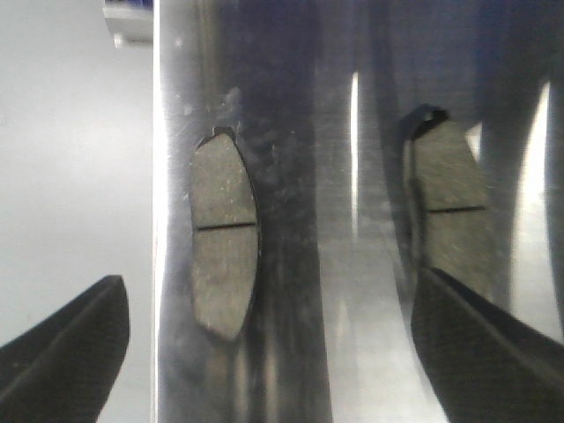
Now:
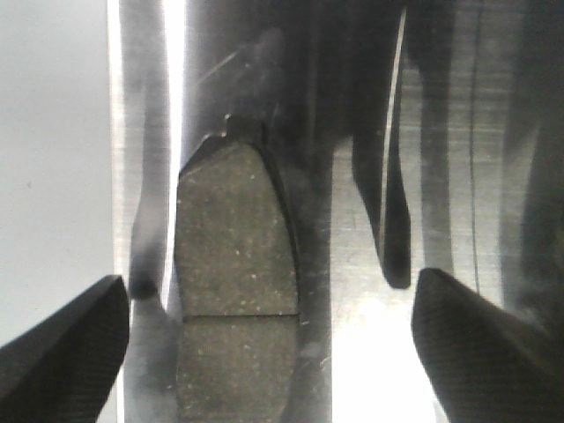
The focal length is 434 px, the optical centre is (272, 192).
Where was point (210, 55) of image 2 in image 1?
[203, 100]
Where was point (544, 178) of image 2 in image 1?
[385, 148]
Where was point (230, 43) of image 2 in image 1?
[213, 93]
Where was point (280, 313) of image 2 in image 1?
[247, 221]
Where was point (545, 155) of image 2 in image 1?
[383, 136]
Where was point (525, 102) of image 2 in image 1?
[367, 111]
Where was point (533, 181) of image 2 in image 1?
[380, 150]
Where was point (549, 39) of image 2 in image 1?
[372, 81]
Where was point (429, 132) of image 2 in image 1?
[320, 129]
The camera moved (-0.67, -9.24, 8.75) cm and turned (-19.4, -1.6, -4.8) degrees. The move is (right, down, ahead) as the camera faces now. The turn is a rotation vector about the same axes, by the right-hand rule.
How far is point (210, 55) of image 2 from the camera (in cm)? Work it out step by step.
Match in image 1: (203, 100)
Lens distortion: small
With the camera's turn undone = (203, 100) rotated by (19.4, 1.6, 4.8) degrees = (222, -78)
Parallax in y = -78 − 55 = -133 px
Pixels from centre = -78 − 192 = -270 px
Depth = (focal length × move down − pixels from centre × move ahead) / parallax = (434 × (-9.24) − (-270) × 8.75) / (-133) = (-4010.16 − (-2362.5)) / (-133) = -1647.66 / (-133) = 12.4 cm
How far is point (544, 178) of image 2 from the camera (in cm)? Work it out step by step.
Match in image 1: (385, 148)
Lens distortion: small
With the camera's turn undone = (385, 148) rotated by (19.4, 1.6, 4.8) degrees = (420, -1)
Parallax in y = -1 − 178 = -179 px
Pixels from centre = -1 − 192 = -193 px
Depth = (focal length × move down − pixels from centre × move ahead) / parallax = (434 × (-9.24) − (-193) × 8.75) / (-179) = (-4010.16 − (-1688.75)) / (-179) = -2321.41 / (-179) = 13.0 cm
